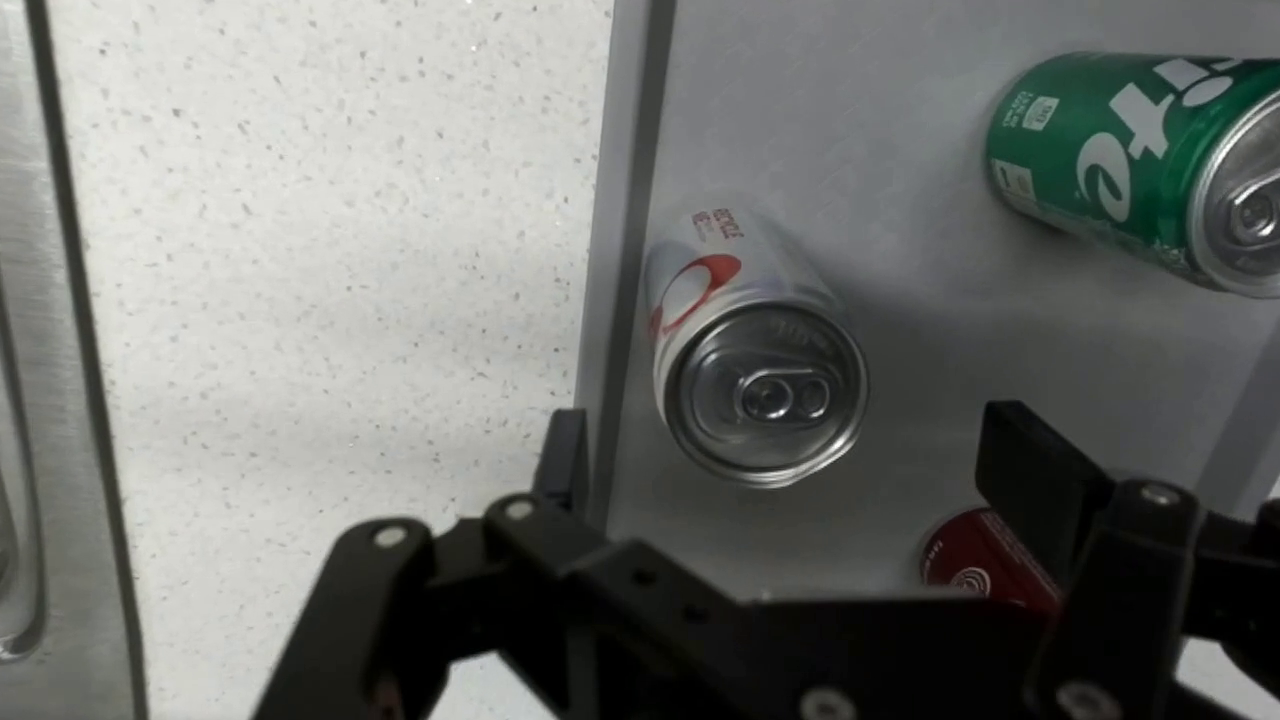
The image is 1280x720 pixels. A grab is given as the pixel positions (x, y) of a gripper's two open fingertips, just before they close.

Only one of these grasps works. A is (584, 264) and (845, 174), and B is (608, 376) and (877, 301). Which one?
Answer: B

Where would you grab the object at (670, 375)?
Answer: [[626, 401], [870, 297]]

